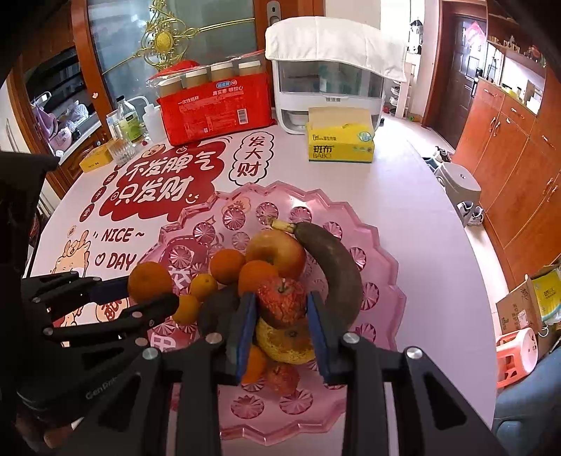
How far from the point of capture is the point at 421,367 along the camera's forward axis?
0.05 meters

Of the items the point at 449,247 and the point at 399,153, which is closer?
the point at 449,247

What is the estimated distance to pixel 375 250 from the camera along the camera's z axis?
0.672ft

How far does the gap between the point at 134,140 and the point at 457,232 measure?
2.939ft

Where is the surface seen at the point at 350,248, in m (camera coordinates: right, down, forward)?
(0.075, 0.008, 0.225)

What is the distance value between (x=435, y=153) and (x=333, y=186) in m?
2.13

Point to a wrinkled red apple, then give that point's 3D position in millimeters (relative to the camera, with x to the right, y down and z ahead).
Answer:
(282, 302), at (1, 31, 107)

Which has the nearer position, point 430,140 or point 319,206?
point 319,206

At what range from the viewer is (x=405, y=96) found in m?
2.01

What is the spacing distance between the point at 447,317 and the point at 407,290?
0.07 meters

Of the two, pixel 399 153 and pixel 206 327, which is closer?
pixel 206 327

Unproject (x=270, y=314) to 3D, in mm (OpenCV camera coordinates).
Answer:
(-5, 38, 108)

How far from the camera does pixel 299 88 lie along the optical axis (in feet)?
1.20

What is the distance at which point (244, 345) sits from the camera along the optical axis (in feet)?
0.26

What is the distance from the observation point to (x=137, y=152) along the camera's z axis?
521 mm

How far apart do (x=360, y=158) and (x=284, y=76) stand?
23.3 cm

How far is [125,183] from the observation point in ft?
1.39

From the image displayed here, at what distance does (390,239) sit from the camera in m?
0.28
